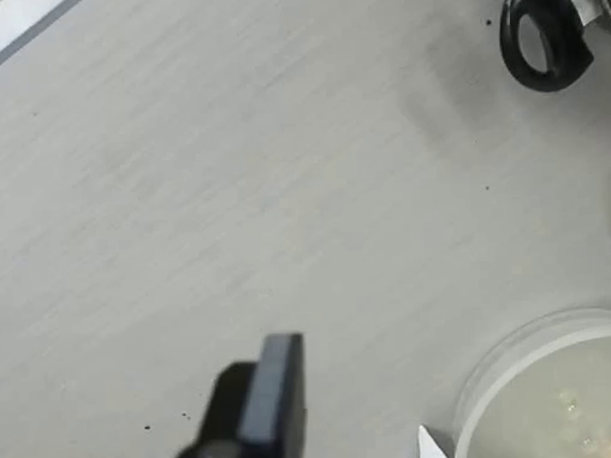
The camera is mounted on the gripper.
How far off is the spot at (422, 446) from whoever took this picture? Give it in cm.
around 82.7 centimeters
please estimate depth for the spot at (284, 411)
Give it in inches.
around 5.1 inches
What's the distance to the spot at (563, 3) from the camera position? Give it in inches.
around 21.3 inches
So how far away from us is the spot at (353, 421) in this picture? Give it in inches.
around 31.7 inches
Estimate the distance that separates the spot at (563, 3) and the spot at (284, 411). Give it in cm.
around 47.3 centimeters
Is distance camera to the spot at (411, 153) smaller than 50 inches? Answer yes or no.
yes
